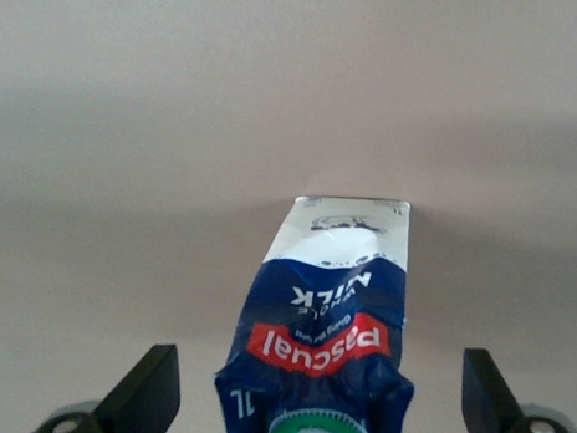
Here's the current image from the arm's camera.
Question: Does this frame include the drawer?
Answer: no

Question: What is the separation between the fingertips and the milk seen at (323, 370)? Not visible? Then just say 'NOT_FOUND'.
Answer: 0.007 meters

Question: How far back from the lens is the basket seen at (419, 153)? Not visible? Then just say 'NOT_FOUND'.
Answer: NOT_FOUND

